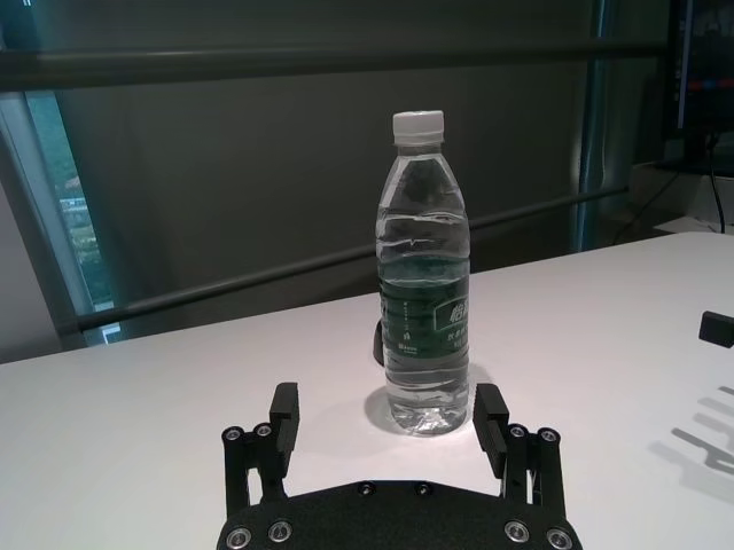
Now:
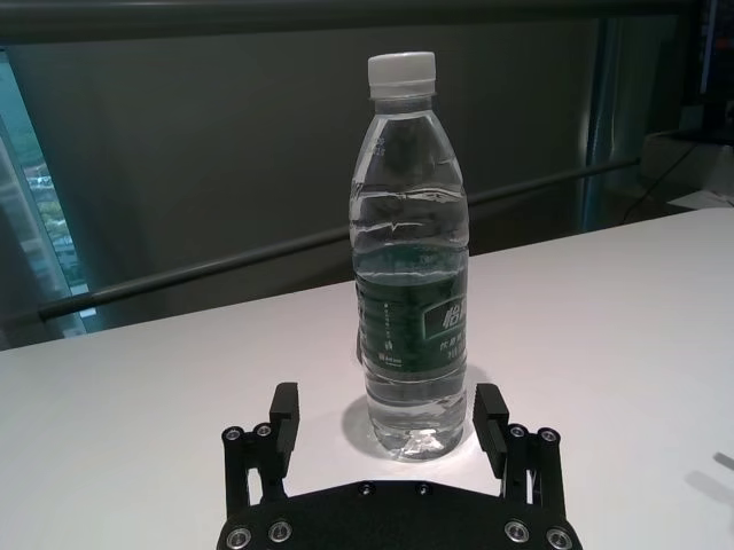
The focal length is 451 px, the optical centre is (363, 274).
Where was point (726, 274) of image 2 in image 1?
[696, 289]
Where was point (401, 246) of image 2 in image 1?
[417, 258]
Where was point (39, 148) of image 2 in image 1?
[81, 175]
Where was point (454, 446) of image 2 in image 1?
[460, 424]
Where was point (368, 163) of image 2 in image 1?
[393, 192]
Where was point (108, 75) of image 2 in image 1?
[145, 111]
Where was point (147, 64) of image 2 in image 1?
[180, 102]
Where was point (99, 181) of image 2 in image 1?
[132, 205]
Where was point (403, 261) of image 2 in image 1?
[418, 270]
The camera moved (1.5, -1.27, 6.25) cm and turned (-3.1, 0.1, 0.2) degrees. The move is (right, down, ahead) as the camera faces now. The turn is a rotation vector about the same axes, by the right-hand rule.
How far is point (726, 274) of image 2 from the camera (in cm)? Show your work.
In image 1: (696, 289)
Lens distortion: small
With the camera's turn undone = (696, 289) rotated by (3.1, -0.1, -0.2) degrees = (695, 263)
Shift in x = 695 - 726 = -31 px
Pixels from centre = 695 - 363 = 332 px
Depth = (focal length * move right - pixels from centre * move ahead) / shift = (451 * 1.5 - 332 * 6.25) / (-31) = (676.5 - 2075) / (-31) = -1398.5 / (-31) = 45.1 cm
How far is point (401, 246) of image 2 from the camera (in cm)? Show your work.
In image 1: (417, 258)
Lens distortion: small
With the camera's turn undone = (417, 258) rotated by (3.1, -0.1, -0.2) degrees = (416, 233)
Shift in x = 416 - 401 = 15 px
Pixels from centre = 416 - 363 = 53 px
Depth = (focal length * move right - pixels from centre * move ahead) / shift = (451 * 1.5 - 53 * 6.25) / 15 = (676.5 - 331.25) / 15 = 345.25 / 15 = 23.0 cm
